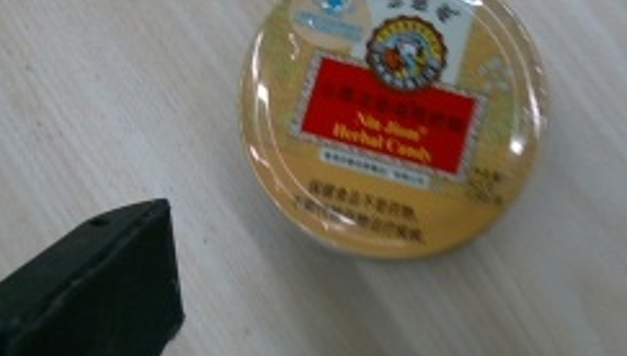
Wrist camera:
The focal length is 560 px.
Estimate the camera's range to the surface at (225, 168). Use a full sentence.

The estimated depth of the surface at (225, 168) from the camera is 6.0 inches.

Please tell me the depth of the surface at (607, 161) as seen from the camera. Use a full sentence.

The camera sees the surface at (607, 161) at a depth of 5.6 inches.

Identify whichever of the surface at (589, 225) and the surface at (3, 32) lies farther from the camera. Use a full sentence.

Of the surface at (589, 225) and the surface at (3, 32), the more distant from the viewpoint is the surface at (3, 32).

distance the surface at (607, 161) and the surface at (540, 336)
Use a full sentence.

A straight line from the surface at (607, 161) to the surface at (540, 336) would be 2.0 inches long.

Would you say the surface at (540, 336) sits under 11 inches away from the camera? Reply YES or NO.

YES

